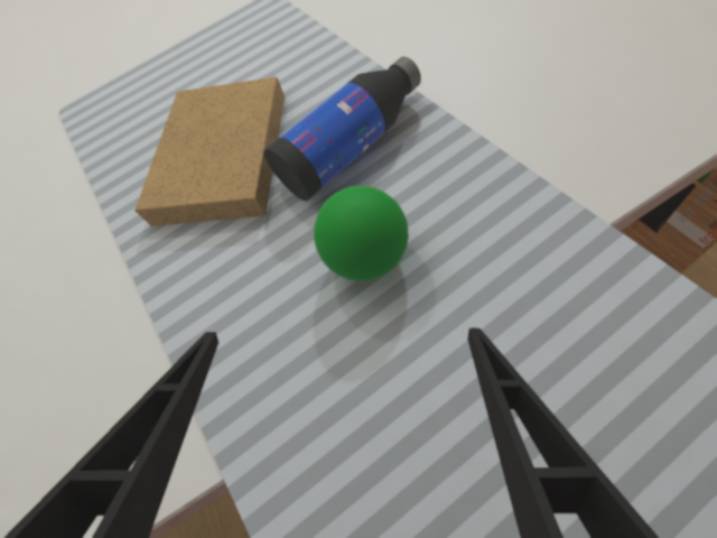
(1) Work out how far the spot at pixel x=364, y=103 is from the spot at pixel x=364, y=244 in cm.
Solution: 14.1
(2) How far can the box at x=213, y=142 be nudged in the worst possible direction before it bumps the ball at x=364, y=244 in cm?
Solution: 7.0
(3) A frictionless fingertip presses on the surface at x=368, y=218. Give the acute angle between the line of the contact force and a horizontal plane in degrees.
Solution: 67
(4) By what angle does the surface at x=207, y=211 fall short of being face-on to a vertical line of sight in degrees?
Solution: 90
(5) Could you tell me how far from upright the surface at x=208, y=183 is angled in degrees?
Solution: 90
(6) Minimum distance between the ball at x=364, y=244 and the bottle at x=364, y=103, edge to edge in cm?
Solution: 3.5
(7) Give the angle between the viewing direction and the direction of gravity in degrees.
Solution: 31
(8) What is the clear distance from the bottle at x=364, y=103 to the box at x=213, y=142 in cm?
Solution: 0.6
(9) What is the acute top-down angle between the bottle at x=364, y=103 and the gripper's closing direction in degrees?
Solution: 45
